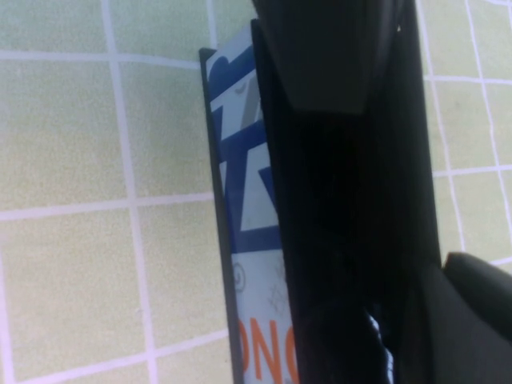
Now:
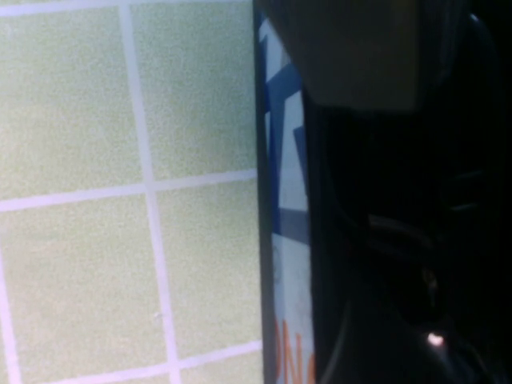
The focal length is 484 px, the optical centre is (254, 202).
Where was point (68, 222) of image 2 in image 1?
[63, 231]
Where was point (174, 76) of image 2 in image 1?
[151, 118]
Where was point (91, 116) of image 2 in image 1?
[86, 144]
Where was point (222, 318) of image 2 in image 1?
[189, 312]
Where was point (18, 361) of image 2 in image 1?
[13, 356]
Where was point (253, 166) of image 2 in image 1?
[208, 190]
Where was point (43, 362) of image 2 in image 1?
[36, 357]
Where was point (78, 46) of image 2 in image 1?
[76, 88]
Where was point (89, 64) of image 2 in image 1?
[85, 103]
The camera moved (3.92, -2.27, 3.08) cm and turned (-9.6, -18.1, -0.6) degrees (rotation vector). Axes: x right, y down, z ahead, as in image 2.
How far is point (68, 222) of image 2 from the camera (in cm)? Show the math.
Match in image 1: (63, 231)
Lens distortion: small
Without the rotation = (63, 231) rotated by (9.6, 18.1, 0.6) degrees = (225, 149)
Shift in x = 225 - 68 = 157 px
Pixels from centre = 225 - 254 = -29 px
Depth = (focal length * move right - pixels from centre * move ahead) / shift = (484 * 3.92 - (-29) * 3.08) / 157 = (1897.28 - (-89.32)) / 157 = 1986.6 / 157 = 12.7 cm
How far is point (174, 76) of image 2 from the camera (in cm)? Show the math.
Match in image 1: (151, 118)
Lens distortion: small
Without the rotation = (151, 118) rotated by (9.6, 18.1, 0.6) degrees = (306, 32)
Shift in x = 306 - 174 = 132 px
Pixels from centre = 306 - 254 = 52 px
Depth = (focal length * move right - pixels from centre * move ahead) / shift = (484 * 3.92 - 52 * 3.08) / 132 = (1897.28 - 160.16) / 132 = 1737.12 / 132 = 13.2 cm
